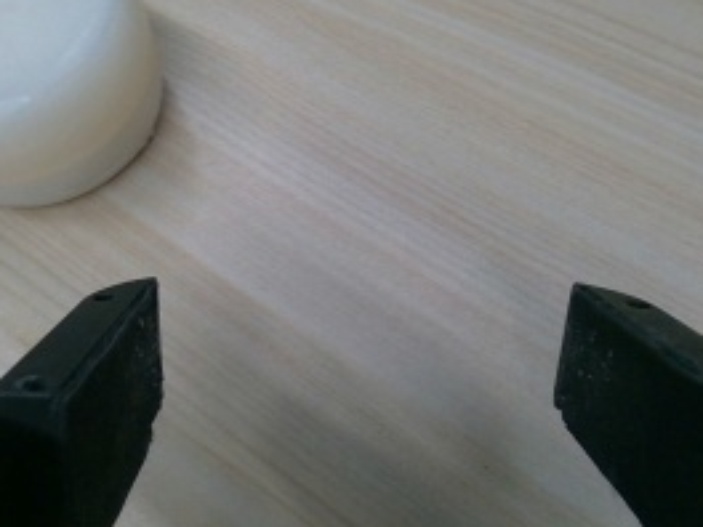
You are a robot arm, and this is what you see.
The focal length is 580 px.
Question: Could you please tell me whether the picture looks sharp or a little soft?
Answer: The picture looks a little soft and grainy.

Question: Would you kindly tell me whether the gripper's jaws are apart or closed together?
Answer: The gripper's jaws are apart.

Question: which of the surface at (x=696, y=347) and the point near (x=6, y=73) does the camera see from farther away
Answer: The point near (x=6, y=73) lies farther out.

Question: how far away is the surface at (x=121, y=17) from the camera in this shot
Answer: 0.124 metres.

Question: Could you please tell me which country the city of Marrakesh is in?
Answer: Morocco

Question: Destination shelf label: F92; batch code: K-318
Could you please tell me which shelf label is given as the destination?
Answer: F92

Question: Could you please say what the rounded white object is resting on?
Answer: It is resting on a light surface with a wood-grain pattern.

